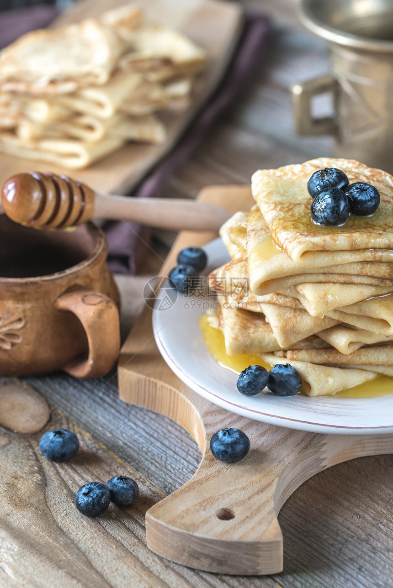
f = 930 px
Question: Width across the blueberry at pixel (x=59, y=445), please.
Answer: Best guess: 1.7cm.

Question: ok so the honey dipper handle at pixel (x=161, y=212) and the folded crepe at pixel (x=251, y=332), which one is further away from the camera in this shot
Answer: The honey dipper handle is farther.

